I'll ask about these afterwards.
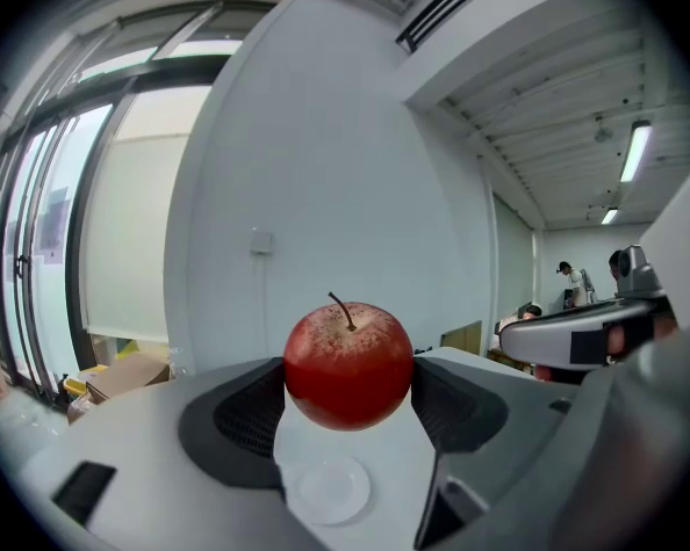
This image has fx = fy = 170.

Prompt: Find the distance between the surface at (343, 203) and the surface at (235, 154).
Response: ~0.490 m

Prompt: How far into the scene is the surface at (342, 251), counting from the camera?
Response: ~0.737 m

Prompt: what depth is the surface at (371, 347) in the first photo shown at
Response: ~0.070 m

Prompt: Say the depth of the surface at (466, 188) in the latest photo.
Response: ~1.185 m

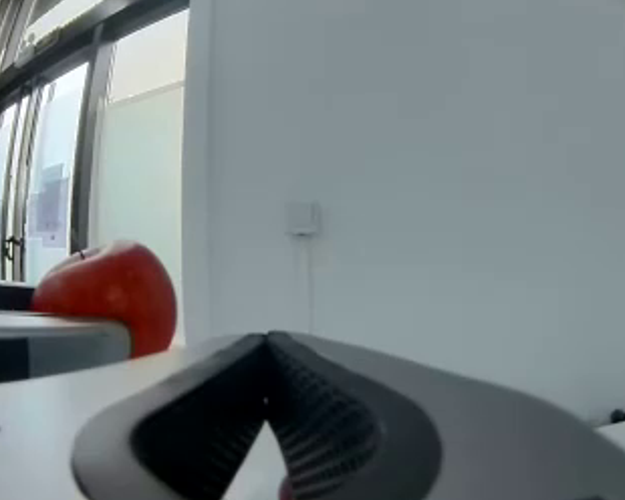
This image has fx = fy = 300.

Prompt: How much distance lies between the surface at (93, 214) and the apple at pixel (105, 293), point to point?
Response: ~1.583 m

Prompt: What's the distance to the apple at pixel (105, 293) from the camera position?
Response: ~0.118 m

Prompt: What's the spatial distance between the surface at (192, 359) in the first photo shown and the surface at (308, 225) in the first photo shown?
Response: ~0.684 m

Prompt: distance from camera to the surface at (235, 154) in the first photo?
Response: ~0.538 m

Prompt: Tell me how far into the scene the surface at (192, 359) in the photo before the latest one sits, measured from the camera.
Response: ~0.491 m

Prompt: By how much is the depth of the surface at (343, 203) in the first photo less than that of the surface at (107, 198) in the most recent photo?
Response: 0.566 m

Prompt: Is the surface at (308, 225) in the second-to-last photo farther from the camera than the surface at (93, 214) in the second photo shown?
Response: no

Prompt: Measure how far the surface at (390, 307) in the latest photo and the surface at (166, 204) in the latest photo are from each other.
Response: ~0.989 m

